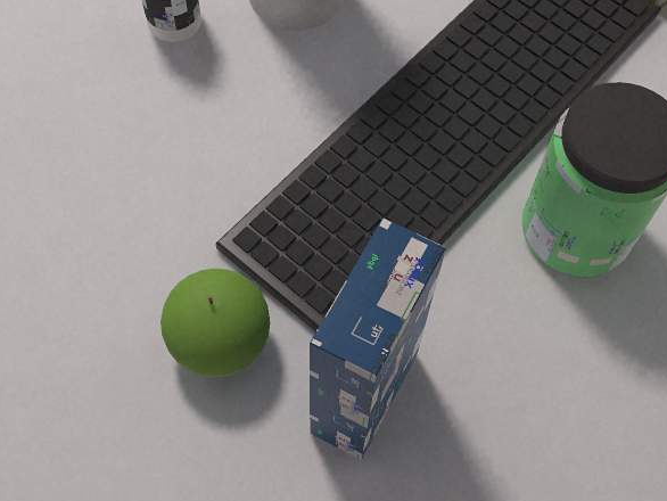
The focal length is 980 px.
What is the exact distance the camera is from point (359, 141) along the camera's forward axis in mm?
804

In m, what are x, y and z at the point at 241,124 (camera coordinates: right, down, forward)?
(-0.077, -0.106, 0.829)

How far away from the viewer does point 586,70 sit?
84.1 centimetres

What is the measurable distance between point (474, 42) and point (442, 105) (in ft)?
0.232

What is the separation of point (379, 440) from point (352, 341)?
18.4cm

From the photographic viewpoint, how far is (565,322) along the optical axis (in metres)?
0.754

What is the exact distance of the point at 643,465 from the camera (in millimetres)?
706

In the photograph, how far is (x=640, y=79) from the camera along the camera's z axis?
0.858 metres

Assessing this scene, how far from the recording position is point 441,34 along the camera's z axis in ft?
2.815

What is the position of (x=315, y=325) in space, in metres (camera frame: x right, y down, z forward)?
(-0.013, 0.056, 0.736)

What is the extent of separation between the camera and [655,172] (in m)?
0.649

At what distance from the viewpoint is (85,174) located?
2.640 feet

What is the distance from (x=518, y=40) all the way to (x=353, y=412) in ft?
1.305

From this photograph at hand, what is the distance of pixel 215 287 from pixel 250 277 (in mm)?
81

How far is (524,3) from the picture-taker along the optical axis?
873 millimetres

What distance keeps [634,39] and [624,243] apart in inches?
9.48

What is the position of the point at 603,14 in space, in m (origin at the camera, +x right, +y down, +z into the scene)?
(0.239, -0.209, 0.869)
